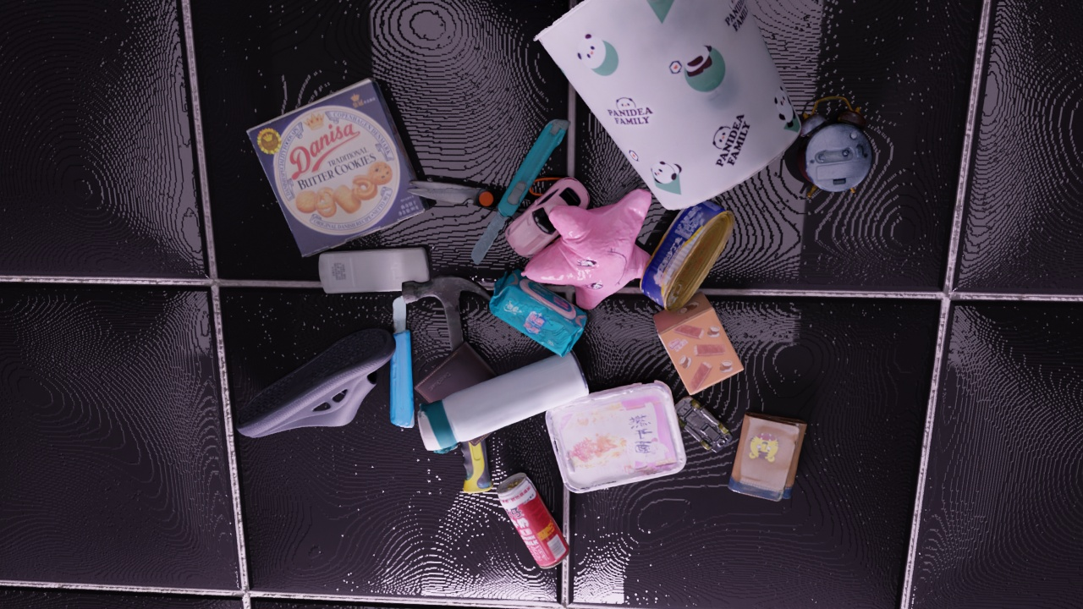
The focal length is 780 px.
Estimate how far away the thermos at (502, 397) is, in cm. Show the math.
Edge pixels: (420, 434), (582, 372)
Physical size parallel to the image plane ≈ 22.9 cm
Size in pixels = √((582 - 420)² + (434 - 372)²) = 173 px
Depth = focal length · physical size / size in pixels = 780 · 22.9 / 173 = 103.2 cm
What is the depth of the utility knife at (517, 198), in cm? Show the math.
Edge pixels: (563, 120), (472, 261)
Physical size parallel to the image plane ≈ 21.6 cm
Size in pixels = √((563 - 472)² + (261 - 120)²) = 168 px
Depth = focal length · physical size / size in pixels = 780 · 21.6 / 168 = 100.3 cm
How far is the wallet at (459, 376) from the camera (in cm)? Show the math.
Edge pixels: (428, 403), (480, 355)
Physical size parallel to the image plane ≈ 9.6 cm
Size in pixels = √((480 - 428)² + (403 - 355)²) = 71 px
Depth = focal length · physical size / size in pixels = 780 · 9.6 / 71 = 105.5 cm
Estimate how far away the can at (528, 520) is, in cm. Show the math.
Edge pixels: (507, 478), (558, 564)
Physical size parallel to the image plane ≈ 14.5 cm
Size in pixels = √((558 - 507)² + (564 - 478)²) = 100 px
Depth = focal length · physical size / size in pixels = 780 · 14.5 / 100 = 113.1 cm
